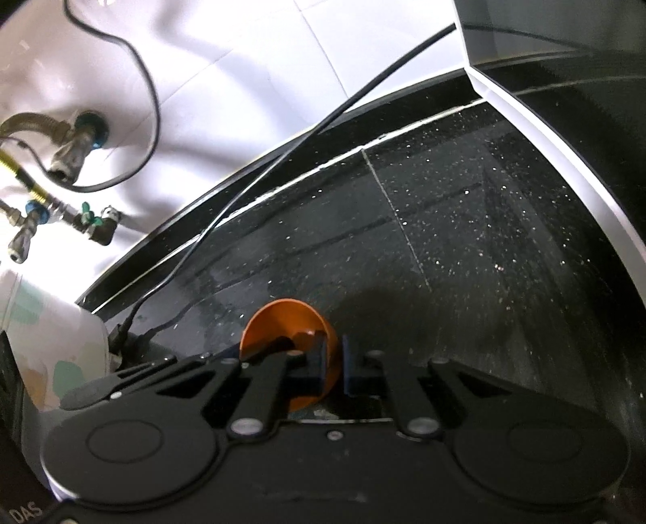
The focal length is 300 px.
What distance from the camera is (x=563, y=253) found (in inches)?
6.50

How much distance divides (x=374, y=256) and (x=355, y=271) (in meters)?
0.02

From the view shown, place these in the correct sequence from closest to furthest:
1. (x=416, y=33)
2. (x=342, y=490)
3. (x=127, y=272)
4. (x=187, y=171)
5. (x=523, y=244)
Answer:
(x=342, y=490), (x=523, y=244), (x=416, y=33), (x=187, y=171), (x=127, y=272)

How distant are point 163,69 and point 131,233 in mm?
230

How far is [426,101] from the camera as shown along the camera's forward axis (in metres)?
0.27

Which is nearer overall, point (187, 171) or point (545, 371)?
point (545, 371)

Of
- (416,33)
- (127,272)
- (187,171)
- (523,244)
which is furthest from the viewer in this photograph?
(127,272)

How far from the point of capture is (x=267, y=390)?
0.236 ft

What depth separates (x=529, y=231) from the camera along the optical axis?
18.4 cm

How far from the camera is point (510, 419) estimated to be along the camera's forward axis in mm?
53

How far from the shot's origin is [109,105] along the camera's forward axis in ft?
0.67

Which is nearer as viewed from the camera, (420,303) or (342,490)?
(342,490)

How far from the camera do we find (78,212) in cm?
27.6

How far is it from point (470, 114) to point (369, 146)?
0.382 ft

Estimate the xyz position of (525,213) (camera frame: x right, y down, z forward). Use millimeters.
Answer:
(143, -41, 191)

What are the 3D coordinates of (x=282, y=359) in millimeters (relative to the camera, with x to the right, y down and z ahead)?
(-16, 29, 94)

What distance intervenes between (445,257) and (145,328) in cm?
33.9

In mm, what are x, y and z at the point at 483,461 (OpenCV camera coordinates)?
(27, 35, 42)

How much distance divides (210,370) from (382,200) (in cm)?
21.1

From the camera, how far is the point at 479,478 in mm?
38

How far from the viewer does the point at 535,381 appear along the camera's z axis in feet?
0.46

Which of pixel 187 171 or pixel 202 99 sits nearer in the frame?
pixel 202 99

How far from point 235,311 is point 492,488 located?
25.6 cm
